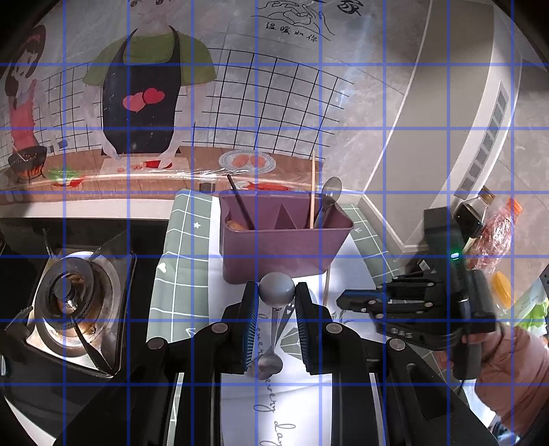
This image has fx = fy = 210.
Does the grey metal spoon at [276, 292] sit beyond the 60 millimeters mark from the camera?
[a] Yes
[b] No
[a]
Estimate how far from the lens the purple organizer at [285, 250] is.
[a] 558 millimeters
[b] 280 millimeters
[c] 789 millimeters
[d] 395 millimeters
[b]
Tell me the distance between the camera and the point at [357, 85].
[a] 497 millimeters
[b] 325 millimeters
[b]
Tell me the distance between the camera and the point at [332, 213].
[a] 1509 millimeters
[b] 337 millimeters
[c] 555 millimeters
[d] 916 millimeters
[b]
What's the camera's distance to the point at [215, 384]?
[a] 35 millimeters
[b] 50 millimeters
[b]
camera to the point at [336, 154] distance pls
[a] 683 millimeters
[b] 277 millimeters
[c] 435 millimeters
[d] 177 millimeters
[c]
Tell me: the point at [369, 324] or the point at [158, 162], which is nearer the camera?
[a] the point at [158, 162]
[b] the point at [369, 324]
[b]
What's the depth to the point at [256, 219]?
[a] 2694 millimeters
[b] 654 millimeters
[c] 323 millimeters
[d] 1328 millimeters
[c]
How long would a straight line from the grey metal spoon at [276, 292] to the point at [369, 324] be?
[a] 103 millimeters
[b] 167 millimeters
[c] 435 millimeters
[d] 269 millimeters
[d]
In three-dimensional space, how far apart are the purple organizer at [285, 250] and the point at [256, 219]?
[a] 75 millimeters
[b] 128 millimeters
[a]
